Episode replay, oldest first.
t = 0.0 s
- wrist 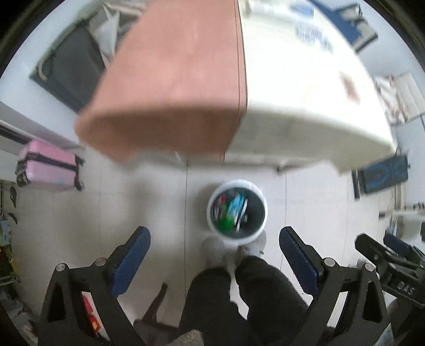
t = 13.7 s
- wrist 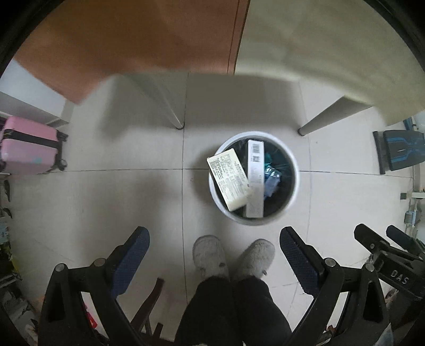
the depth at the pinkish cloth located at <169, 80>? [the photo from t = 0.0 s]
8.4 inches
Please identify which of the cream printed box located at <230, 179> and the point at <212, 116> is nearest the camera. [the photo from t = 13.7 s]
the cream printed box located at <230, 179>
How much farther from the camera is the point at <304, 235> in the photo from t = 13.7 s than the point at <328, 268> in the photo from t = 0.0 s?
18.5 inches
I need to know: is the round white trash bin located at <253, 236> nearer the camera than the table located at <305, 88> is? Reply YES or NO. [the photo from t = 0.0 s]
NO
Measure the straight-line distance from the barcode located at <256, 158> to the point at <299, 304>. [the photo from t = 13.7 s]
27.8 inches
